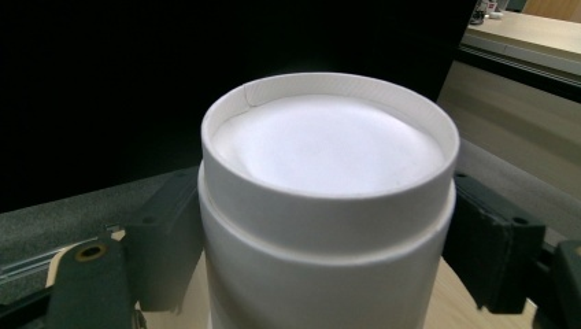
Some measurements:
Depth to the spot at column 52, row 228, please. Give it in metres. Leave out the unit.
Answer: 1.31
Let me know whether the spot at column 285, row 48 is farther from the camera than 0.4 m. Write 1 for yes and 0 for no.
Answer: 1
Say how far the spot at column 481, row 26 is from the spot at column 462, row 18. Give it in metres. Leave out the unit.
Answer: 0.40
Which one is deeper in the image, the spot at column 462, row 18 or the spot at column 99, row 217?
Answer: spot at column 99, row 217
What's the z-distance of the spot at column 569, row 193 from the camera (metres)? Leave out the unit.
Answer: 1.15
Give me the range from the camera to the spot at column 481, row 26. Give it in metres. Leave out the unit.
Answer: 1.32
